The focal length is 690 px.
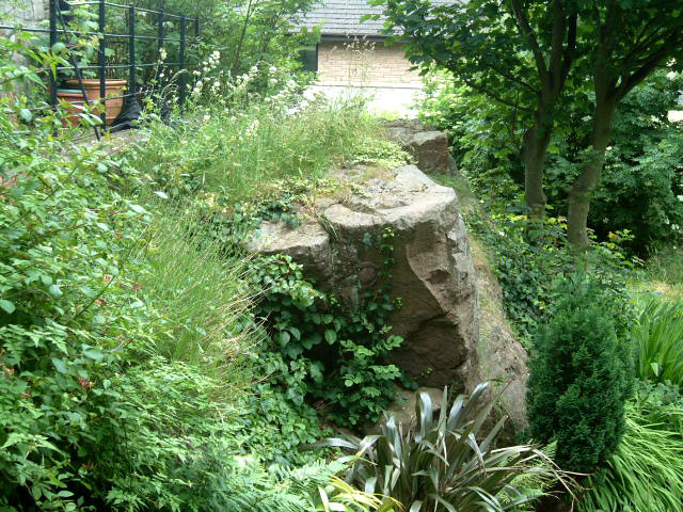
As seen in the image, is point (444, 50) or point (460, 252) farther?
point (444, 50)

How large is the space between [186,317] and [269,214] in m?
1.72

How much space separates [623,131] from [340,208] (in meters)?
8.52

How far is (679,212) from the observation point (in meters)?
11.9

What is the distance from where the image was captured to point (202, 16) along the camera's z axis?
10516 millimetres

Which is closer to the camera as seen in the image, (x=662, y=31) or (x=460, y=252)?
(x=460, y=252)

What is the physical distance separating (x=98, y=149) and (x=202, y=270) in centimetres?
145

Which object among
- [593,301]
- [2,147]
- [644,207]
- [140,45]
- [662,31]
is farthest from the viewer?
[644,207]

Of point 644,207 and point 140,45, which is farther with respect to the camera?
point 644,207

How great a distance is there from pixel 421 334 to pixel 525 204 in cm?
378

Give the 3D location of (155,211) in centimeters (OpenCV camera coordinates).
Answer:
(-123, -29, 453)

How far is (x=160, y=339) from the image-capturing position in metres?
2.84

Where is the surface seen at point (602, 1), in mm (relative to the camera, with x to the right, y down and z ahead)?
(2553, -2490, 6719)

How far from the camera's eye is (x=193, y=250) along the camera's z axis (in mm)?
4184

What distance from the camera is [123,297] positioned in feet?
8.79

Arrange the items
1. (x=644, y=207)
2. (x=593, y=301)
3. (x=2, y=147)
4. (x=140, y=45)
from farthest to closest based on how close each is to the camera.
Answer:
1. (x=644, y=207)
2. (x=140, y=45)
3. (x=593, y=301)
4. (x=2, y=147)

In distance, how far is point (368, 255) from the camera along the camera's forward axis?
493 centimetres

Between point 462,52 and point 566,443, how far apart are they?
4.48 metres

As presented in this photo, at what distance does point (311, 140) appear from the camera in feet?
19.8

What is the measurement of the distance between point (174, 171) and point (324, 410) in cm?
204

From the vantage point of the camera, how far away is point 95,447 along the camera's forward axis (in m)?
2.44

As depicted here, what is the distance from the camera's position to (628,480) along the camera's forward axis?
4688 millimetres

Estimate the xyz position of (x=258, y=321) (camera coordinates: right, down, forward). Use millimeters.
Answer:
(-548, 435, 4551)
